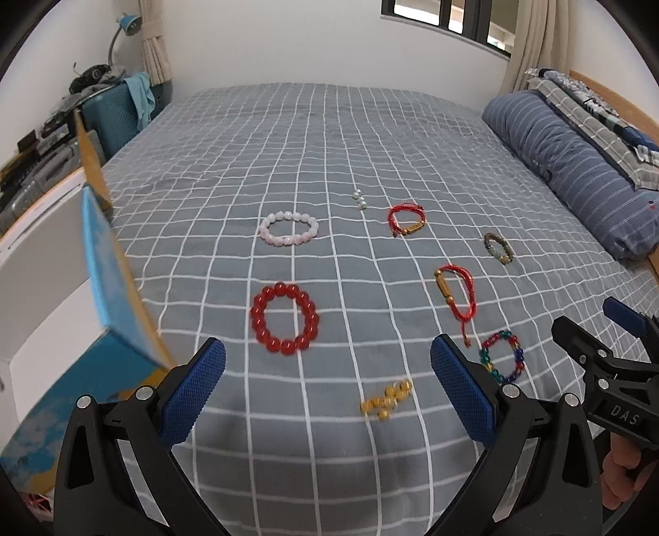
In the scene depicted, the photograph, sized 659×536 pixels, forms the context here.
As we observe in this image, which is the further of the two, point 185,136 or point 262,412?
point 185,136

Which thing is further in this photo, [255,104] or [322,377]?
[255,104]

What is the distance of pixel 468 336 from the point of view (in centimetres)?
24.0

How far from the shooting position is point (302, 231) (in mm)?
331

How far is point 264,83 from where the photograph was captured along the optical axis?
0.863m

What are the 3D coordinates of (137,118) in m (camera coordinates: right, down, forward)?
(-0.756, -0.608, 0.651)

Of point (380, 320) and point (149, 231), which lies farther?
point (149, 231)

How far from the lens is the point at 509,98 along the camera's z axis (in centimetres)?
66.6

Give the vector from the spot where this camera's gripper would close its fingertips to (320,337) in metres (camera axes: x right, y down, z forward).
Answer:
(-0.006, 0.028, 0.103)

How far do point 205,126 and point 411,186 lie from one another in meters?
0.677

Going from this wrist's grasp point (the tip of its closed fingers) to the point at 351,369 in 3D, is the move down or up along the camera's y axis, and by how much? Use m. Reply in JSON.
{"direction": "down", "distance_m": 0.053}

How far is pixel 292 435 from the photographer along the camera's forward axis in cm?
17.0

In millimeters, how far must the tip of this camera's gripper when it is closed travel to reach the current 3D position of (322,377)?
97

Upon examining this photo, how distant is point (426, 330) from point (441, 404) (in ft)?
0.258

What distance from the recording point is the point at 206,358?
89 millimetres

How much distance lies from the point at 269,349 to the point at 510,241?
40.8cm

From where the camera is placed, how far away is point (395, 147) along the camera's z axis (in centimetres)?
58.7

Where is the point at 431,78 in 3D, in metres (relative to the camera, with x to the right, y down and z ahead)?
(0.490, -0.902, 0.860)

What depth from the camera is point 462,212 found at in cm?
39.5

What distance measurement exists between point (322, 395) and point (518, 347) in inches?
8.98

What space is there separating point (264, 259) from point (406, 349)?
0.186 m

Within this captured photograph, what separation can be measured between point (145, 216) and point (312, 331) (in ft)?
1.136

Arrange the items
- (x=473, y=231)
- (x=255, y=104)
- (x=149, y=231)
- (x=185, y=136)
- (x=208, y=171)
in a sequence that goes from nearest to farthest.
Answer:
(x=149, y=231), (x=473, y=231), (x=208, y=171), (x=185, y=136), (x=255, y=104)

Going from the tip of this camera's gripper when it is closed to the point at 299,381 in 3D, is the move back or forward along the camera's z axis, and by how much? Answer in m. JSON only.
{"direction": "forward", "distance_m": 0.073}

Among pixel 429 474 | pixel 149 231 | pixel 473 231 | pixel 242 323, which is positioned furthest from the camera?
pixel 473 231

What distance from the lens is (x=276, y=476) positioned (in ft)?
0.477

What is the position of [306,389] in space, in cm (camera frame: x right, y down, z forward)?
(-1.8, 10.1, 19.8)
